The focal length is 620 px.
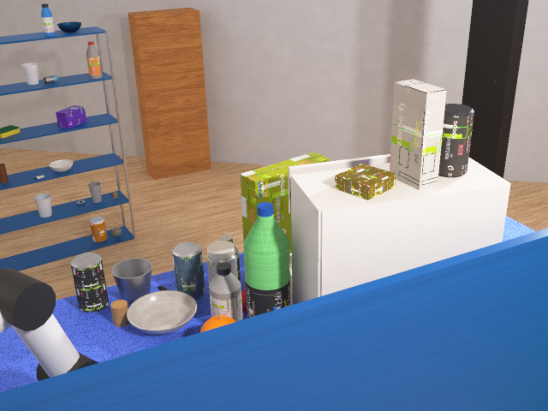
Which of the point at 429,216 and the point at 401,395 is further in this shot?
the point at 429,216

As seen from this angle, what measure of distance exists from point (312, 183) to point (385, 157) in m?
0.228

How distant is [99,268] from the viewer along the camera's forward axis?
135.7 cm

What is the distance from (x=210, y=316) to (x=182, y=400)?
0.558 metres

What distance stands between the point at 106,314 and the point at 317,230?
599mm

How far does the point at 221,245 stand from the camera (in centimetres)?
135.8

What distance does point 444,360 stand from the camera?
3.338ft

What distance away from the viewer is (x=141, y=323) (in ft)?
4.372

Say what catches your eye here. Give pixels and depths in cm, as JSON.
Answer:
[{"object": "bowl", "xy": [162, 312], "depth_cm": 137.4}, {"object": "bottle", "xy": [266, 265], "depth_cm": 114.5}, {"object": "can", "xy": [90, 282], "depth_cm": 134.9}]

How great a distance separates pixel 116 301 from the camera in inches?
52.71

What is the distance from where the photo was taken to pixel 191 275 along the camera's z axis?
1.386 metres

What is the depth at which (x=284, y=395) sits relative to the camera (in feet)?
2.898

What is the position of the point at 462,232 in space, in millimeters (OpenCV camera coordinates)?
(338, 48, 1101)

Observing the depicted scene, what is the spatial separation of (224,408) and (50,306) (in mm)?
291

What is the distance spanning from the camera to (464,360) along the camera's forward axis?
1040 mm

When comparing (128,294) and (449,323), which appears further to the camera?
(128,294)

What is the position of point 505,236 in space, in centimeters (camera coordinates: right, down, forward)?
(62.5, 8.4, 165.8)

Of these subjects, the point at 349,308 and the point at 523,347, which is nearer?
the point at 349,308
